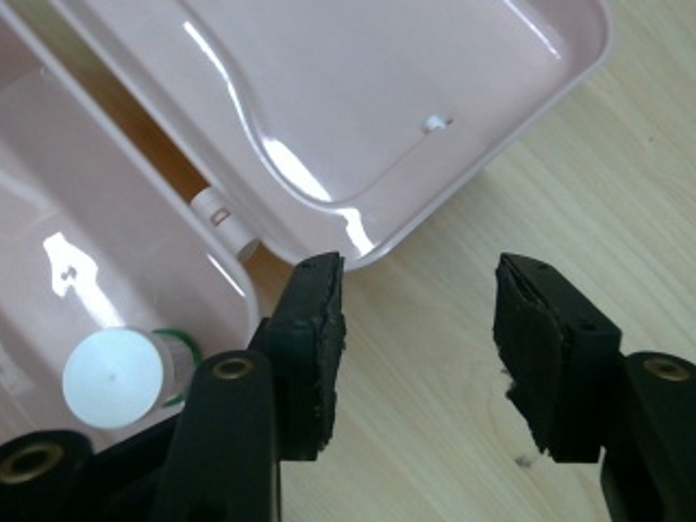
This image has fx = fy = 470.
[INFO] depth to the lid at [375, 244]: 149 millimeters.
[INFO] the spot at pixel [153, 225] or the spot at pixel [309, 35] farther away: The spot at pixel [153, 225].
[INFO] real distance the spot at pixel [131, 233] to the lid at [375, 244]: 164 millimeters.
[INFO] the spot at pixel [7, 120] camera depth: 261 millimeters.
[INFO] the spot at pixel [351, 218] z distance from camera: 153 millimeters.
